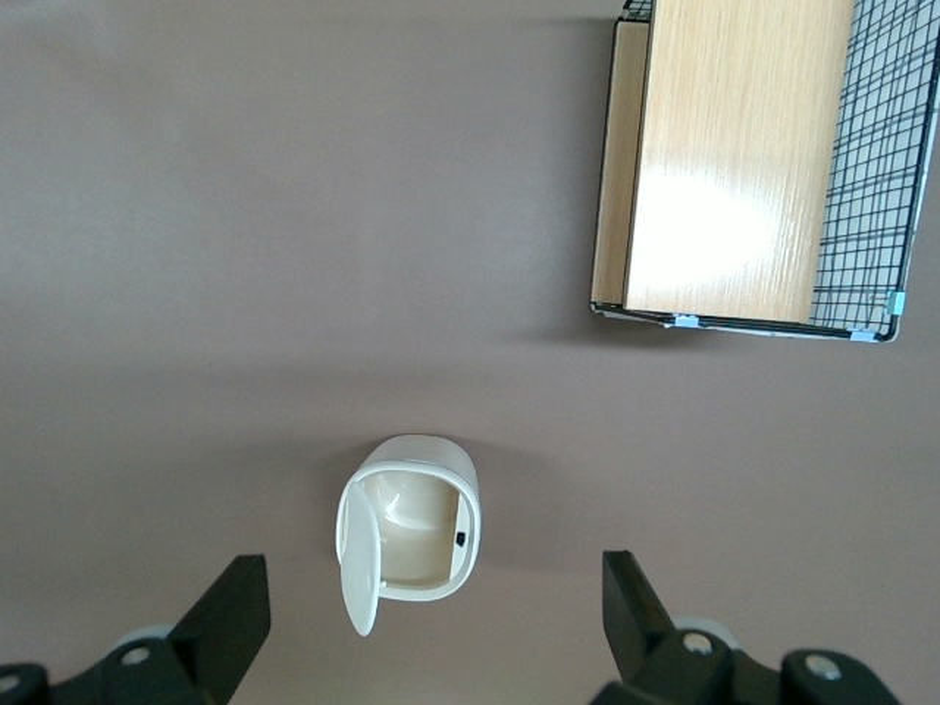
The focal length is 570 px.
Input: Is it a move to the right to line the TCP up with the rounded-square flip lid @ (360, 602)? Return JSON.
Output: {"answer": false}
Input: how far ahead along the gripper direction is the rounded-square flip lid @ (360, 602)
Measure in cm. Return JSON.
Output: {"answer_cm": 29.1}
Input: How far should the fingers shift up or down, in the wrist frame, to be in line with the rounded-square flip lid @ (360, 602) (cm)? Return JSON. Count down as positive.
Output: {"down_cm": 19.3}
